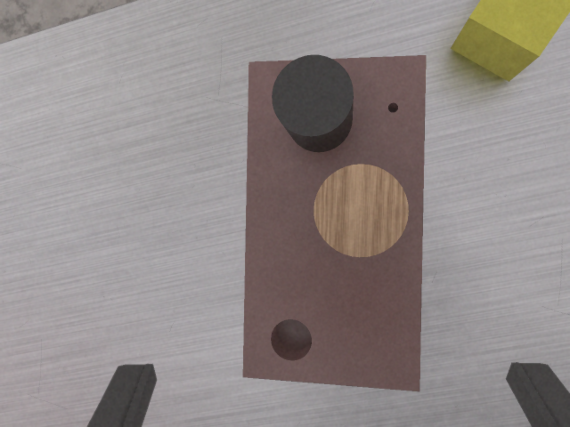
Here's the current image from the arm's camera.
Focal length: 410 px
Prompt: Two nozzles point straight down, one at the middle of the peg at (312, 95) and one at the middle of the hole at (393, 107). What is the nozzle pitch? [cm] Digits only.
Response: 3.9

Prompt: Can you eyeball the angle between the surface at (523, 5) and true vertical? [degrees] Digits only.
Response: 90

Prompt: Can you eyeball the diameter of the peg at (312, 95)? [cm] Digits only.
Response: 3.6

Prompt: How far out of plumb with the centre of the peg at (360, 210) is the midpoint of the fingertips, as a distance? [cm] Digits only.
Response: 4.1

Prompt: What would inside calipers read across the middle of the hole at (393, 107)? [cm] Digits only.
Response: 0.5

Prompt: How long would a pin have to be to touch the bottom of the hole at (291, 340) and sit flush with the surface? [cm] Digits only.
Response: 1.8

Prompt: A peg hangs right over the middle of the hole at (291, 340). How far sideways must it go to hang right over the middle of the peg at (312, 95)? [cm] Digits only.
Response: 12.2

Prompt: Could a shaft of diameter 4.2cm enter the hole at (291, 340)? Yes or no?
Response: no

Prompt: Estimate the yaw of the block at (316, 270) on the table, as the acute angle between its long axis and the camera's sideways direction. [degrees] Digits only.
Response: 89

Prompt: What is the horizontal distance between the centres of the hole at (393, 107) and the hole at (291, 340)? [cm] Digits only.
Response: 13.8

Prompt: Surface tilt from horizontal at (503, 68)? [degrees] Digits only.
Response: 90

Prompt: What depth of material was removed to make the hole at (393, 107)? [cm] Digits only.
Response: 0.9

